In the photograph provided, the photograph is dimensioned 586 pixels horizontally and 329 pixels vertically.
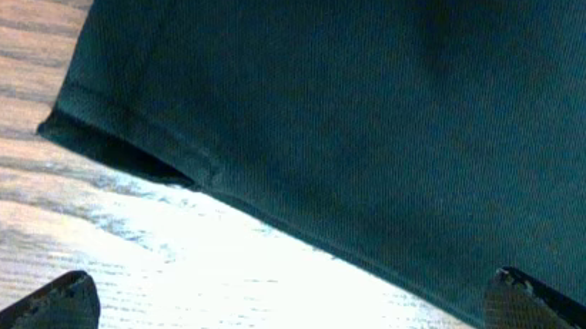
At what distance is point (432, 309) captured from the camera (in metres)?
0.162

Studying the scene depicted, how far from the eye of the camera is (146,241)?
15.0cm

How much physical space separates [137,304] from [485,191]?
11.9 centimetres

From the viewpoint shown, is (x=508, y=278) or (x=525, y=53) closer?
(x=508, y=278)

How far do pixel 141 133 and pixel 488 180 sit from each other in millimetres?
107

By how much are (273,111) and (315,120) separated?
0.042ft

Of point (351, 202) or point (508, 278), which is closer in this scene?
point (508, 278)

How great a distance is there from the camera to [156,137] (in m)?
0.137

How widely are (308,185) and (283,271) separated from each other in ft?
0.103

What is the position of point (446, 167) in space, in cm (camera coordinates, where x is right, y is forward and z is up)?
(4.8, 14.4, -0.1)

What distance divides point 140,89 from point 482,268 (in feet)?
0.404

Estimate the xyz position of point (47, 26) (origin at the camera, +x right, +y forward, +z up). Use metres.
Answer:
(-0.069, 0.126, 0.039)

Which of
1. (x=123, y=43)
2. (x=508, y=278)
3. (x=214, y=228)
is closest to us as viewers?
(x=508, y=278)

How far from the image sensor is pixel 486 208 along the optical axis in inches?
5.86

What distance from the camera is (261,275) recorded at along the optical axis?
0.155 m

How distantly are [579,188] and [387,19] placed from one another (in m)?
0.083

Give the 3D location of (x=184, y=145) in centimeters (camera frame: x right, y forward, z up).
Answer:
(-3.2, 13.8, 0.6)

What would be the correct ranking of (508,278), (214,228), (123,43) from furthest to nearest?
1. (214,228)
2. (123,43)
3. (508,278)

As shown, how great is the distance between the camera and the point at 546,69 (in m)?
0.135

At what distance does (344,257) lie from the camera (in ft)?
0.503

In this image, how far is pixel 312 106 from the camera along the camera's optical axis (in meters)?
0.136

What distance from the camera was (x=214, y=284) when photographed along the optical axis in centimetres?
15.6

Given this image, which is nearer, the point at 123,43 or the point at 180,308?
the point at 123,43
